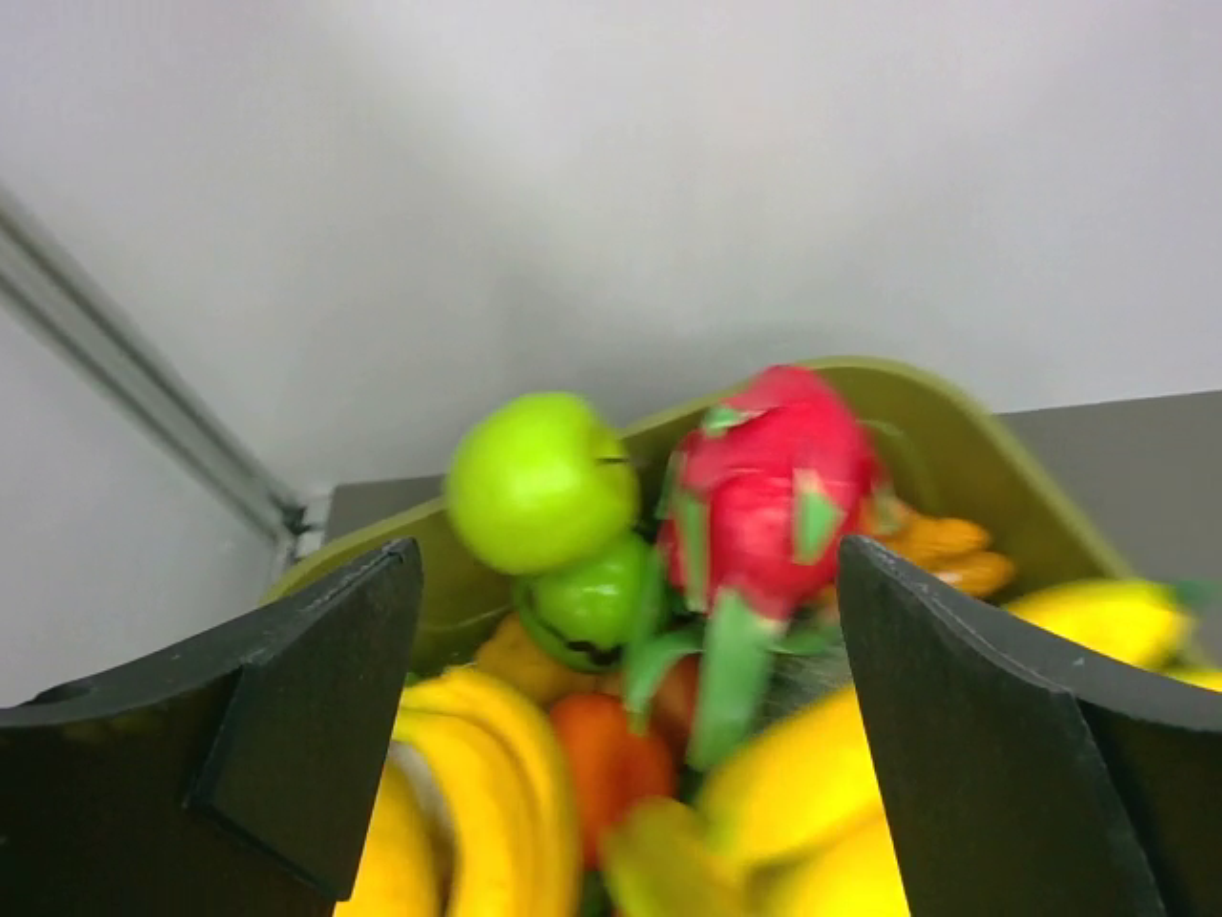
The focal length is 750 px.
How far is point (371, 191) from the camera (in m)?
0.37
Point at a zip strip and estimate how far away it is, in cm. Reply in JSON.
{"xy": [48, 291], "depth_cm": 39.0}
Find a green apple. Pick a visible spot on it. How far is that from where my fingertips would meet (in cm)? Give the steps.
Where the fingertips would meet: at (625, 556), depth ≈ 14.9 cm
Green apple: at (541, 482), depth ≈ 31.9 cm
Forward = object depth - fingertip depth = 31.9 - 14.9 = 17.0 cm
Right of the fingertips ≈ -3.5 cm
Down from the fingertips ≈ -0.9 cm
Total distance = sqrt(forward^2 + right^2 + down^2) = sqrt(17.0^2 + (-3.5)^2 + (-0.9)^2) = 17.4 cm
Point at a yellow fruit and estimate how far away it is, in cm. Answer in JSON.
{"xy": [396, 877], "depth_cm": 28.2}
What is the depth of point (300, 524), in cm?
60.1
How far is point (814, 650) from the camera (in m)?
0.31
